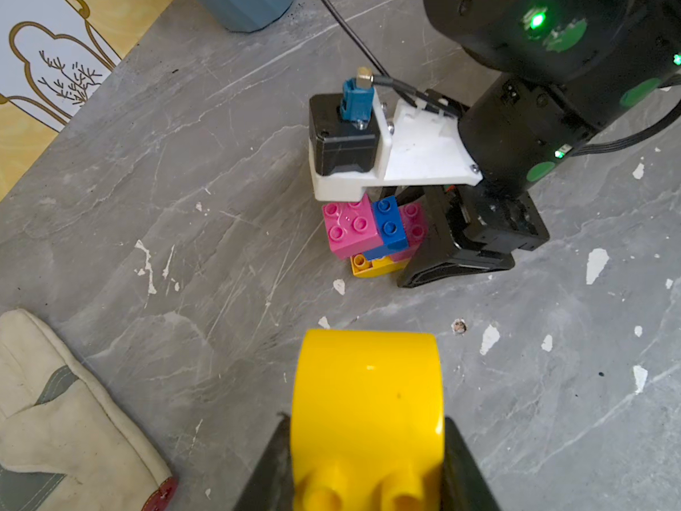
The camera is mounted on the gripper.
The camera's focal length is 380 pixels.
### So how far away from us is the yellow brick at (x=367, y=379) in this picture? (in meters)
0.081

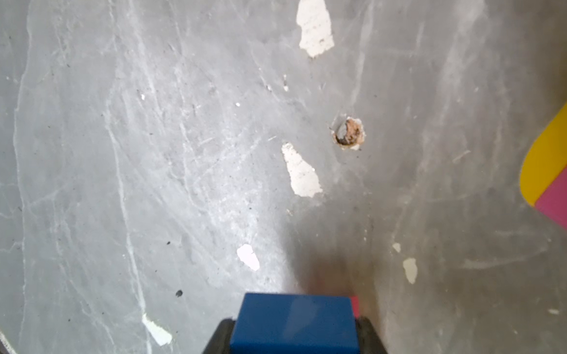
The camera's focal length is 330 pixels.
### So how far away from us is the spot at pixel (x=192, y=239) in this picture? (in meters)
0.132

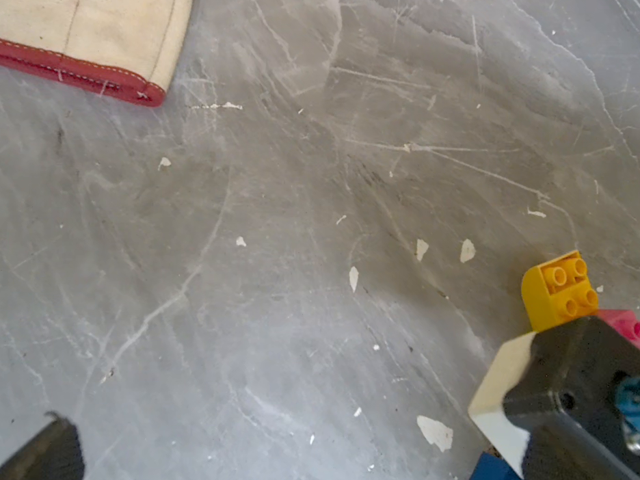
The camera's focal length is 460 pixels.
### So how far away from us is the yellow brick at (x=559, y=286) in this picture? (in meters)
0.258

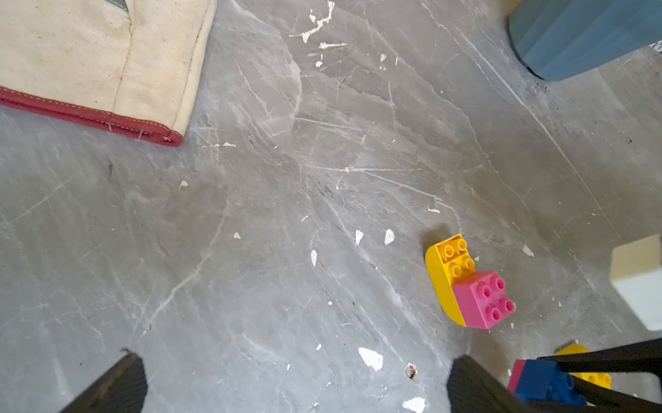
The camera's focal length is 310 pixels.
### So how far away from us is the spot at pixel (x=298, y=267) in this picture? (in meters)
0.231

